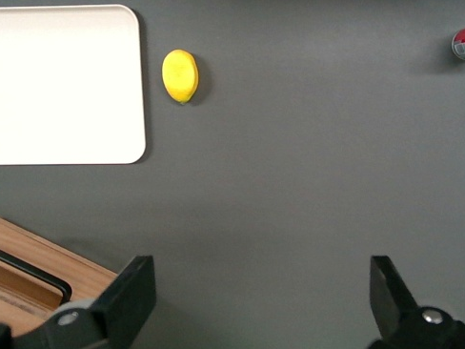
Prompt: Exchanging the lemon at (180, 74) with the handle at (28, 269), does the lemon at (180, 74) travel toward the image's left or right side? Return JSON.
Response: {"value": "left"}

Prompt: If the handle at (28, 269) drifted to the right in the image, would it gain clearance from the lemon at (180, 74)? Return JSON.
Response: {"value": "no"}

